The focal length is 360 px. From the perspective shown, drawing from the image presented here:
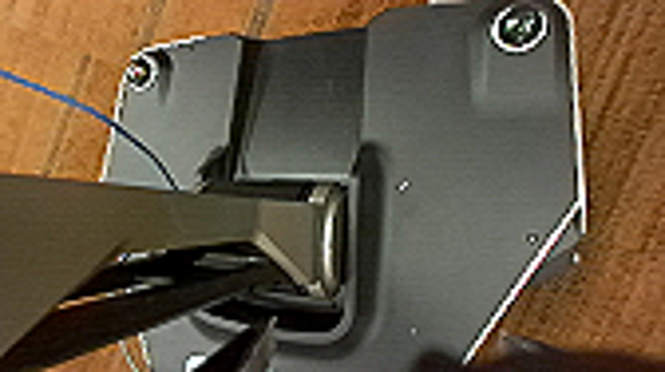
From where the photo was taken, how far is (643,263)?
1.811 feet

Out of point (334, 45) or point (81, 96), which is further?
point (81, 96)

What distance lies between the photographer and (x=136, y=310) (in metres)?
0.187

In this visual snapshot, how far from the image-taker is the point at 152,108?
552 mm

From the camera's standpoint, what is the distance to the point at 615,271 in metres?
0.563

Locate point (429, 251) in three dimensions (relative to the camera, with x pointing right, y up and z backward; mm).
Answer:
(103, -69, -378)

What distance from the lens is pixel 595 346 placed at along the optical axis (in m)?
0.561

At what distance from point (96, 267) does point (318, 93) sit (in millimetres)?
391

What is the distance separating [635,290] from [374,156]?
48.5 centimetres

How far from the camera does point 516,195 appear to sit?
367mm

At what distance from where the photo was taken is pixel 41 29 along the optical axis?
1.073 m

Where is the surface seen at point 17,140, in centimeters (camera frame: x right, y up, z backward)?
(-93.8, 13.6, -106.7)

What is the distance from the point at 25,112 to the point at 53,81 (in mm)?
136

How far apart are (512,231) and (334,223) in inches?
7.11

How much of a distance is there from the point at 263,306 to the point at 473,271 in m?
0.250

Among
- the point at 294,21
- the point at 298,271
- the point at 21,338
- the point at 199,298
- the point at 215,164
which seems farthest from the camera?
the point at 294,21

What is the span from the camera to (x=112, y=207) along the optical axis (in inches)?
6.42

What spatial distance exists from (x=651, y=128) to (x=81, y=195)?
0.739m

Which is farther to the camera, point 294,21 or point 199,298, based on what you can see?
point 294,21

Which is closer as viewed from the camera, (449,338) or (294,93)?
(449,338)

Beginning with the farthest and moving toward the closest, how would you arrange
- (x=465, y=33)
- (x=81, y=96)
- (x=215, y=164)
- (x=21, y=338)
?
1. (x=81, y=96)
2. (x=215, y=164)
3. (x=465, y=33)
4. (x=21, y=338)

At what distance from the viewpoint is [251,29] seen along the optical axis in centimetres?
82.8

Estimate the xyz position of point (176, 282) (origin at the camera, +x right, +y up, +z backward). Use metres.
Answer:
(-0.097, -0.061, -0.224)
